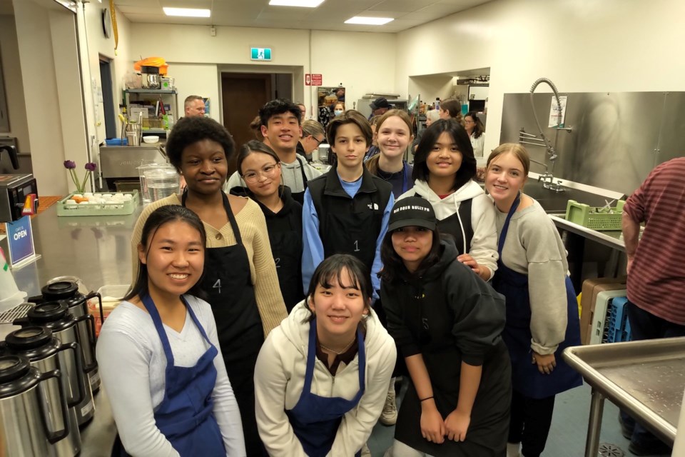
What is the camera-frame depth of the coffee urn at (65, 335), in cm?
114.2
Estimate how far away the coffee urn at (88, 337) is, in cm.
125.9
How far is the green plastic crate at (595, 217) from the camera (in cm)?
289.1
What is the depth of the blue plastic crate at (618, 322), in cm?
263.1
